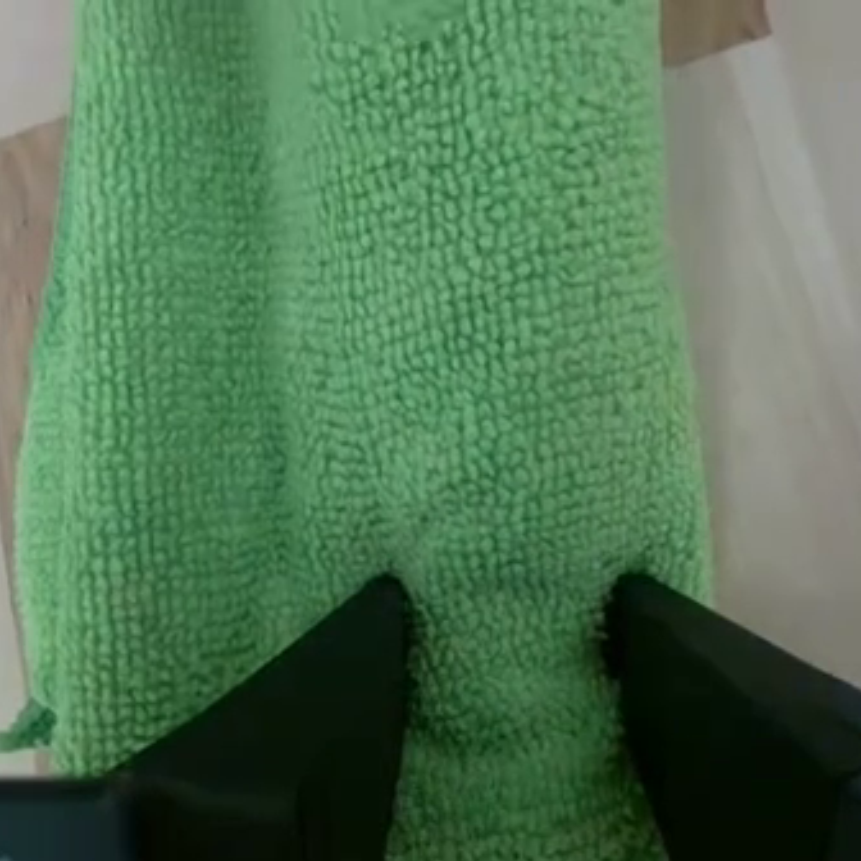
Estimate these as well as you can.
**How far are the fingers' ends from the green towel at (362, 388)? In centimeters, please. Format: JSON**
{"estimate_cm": 3.5}

